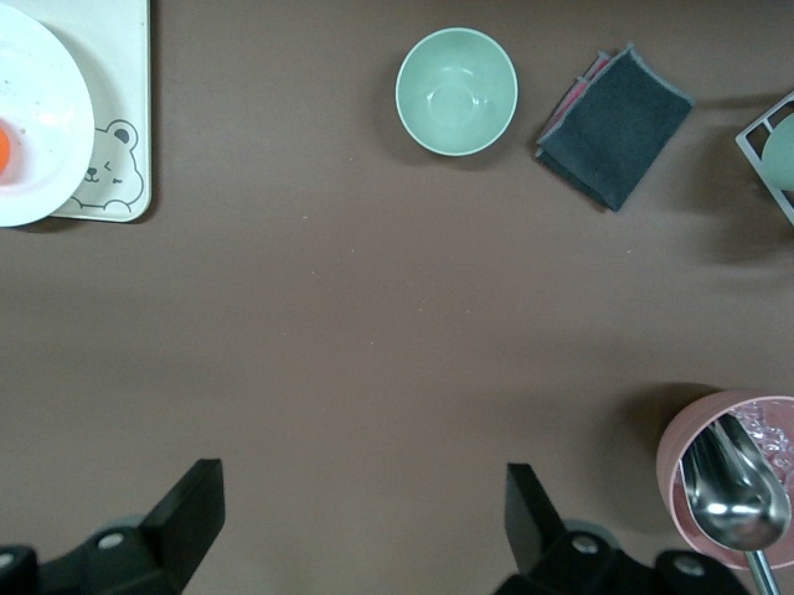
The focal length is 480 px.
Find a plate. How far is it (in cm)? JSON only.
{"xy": [45, 102], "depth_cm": 52.7}
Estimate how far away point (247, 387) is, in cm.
58.2
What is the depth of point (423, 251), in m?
0.552
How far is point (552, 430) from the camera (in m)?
0.586
